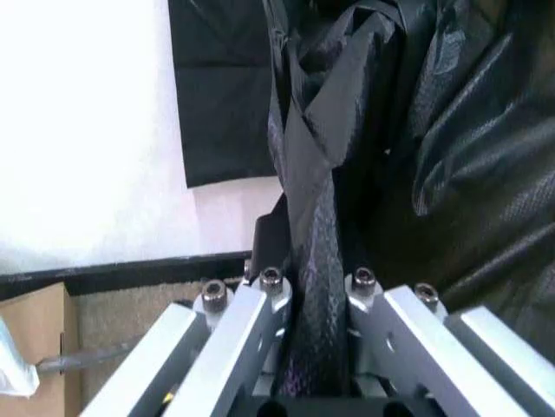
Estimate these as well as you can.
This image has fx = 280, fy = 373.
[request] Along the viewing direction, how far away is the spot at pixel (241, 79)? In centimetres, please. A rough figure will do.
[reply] 33cm
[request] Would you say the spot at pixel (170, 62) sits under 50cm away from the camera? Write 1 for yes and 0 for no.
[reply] 1
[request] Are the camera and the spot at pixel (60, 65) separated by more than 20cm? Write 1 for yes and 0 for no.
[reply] 1
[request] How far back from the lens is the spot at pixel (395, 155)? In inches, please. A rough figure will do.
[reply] 6in
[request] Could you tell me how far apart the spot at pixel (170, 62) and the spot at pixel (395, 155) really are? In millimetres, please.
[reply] 283mm
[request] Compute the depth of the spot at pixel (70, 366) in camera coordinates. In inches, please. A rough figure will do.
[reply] 15in
